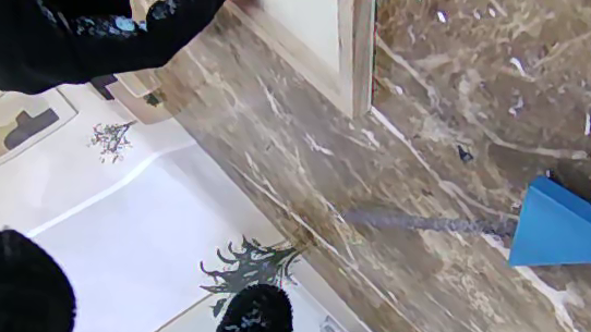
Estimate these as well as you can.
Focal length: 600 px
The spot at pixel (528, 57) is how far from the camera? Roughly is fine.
about 0.20 m
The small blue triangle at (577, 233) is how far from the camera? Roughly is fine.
about 0.20 m
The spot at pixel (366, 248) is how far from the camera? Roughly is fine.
about 0.38 m
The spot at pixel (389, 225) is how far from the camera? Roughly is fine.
about 0.34 m
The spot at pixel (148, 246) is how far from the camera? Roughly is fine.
about 0.55 m
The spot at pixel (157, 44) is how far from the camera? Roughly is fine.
about 0.30 m
